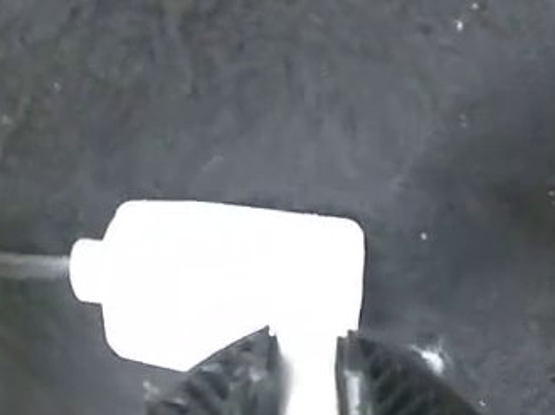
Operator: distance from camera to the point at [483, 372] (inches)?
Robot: Around 6.6 in.
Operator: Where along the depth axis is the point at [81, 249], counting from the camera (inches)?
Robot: Around 5.9 in.
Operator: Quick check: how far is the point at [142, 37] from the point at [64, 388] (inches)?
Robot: Around 3.7 in.
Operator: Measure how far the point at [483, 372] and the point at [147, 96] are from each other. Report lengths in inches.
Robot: Around 3.7 in.
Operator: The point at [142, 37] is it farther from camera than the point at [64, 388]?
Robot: No.
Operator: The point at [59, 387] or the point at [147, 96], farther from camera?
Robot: The point at [59, 387].
